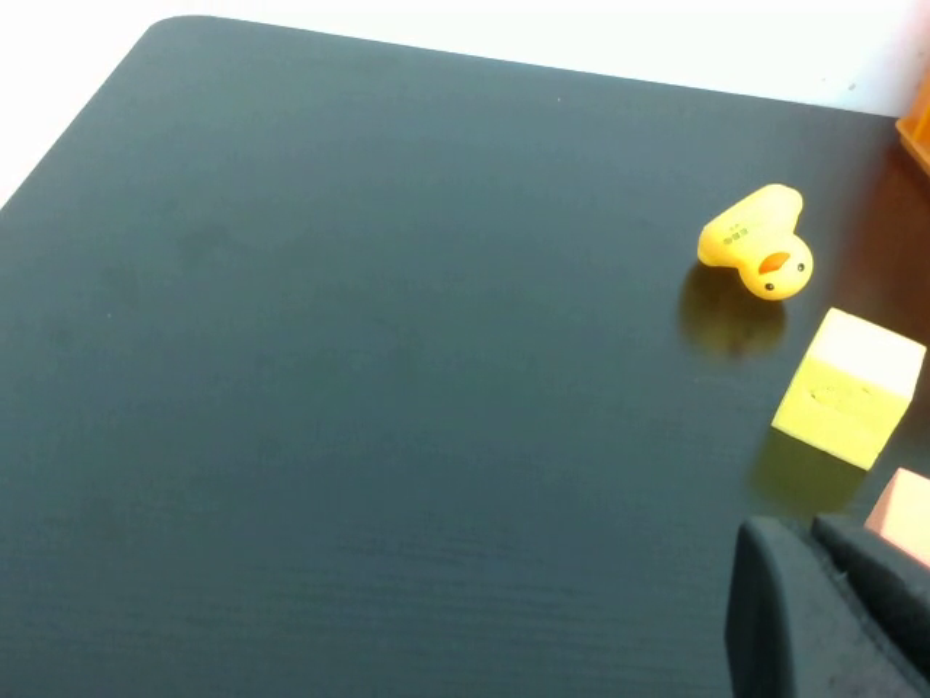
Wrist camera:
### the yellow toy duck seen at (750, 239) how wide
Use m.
0.044

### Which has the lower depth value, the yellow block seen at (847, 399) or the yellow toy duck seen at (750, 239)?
yellow block

